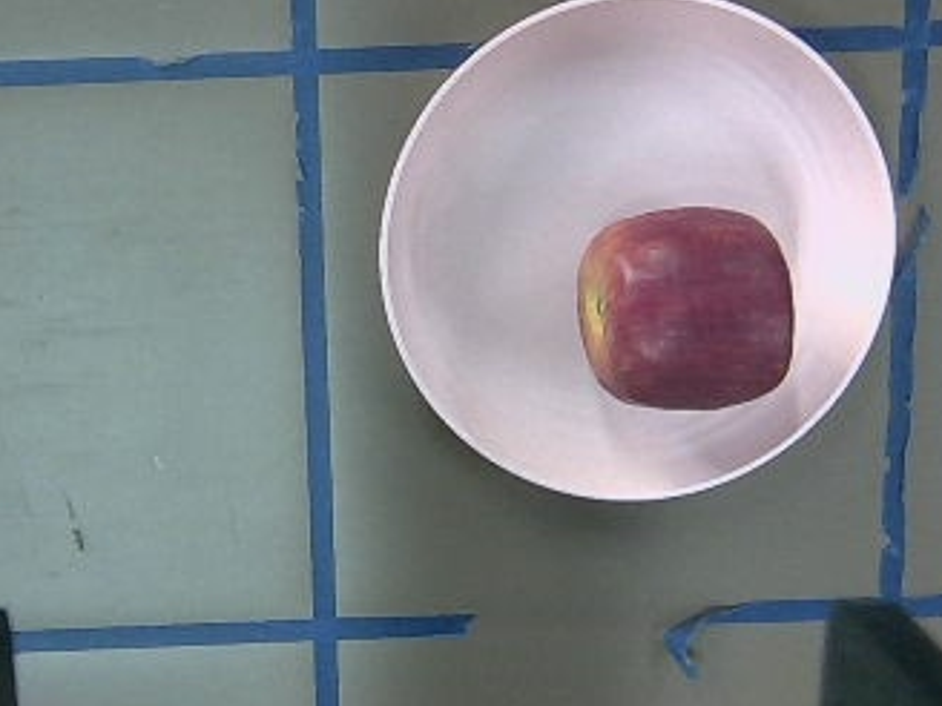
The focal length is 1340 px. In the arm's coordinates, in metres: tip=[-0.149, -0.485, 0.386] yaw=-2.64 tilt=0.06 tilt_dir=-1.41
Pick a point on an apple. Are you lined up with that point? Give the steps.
Apple: at (682, 288)
Spot straight below the gripper: (352, 264)
Offset right in the image: about 0.111 m
Offset up in the image: about -0.001 m
Image right, in the arm's axes = (cos(yaw), sin(yaw)) = (cos(-2.64), sin(-2.64)) = (-0.877, -0.481)
Image up, in the arm's axes = (-sin(yaw), cos(yaw)) = (0.481, -0.877)
Move = offset right * image right + offset up * image up = 0.111 * (-0.877, -0.481) + (-0.001) * (0.481, -0.877) = (-0.098, -0.053) m
Goal = tip + move = (-0.149, -0.485) + (-0.098, -0.053) = (-0.247, -0.538) m
Length of the move = sqrt((-0.098)^2 + (-0.053)^2) = 0.111 m
Lined up (within 0.02 m)? 0.111 >= 0.02, so no
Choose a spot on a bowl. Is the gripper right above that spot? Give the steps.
Bowl: at (618, 104)
Spot straight below the gripper: (352, 264)
Offset right in the image: about 0.103 m
Offset up in the image: about 0.062 m
Image right, in the arm's axes = (cos(yaw), sin(yaw)) = (cos(-2.64), sin(-2.64)) = (-0.877, -0.481)
Image up, in the arm's axes = (-sin(yaw), cos(yaw)) = (0.481, -0.877)
Move = offset right * image right + offset up * image up = 0.103 * (-0.877, -0.481) + 0.062 * (0.481, -0.877) = (-0.061, -0.104) m
Goal = tip + move = (-0.149, -0.485) + (-0.061, -0.104) = (-0.210, -0.589) m
Length of the move = sqrt((-0.061)^2 + (-0.104)^2) = 0.121 m
Lined up (within 0.02 m)? 0.121 >= 0.02, so no
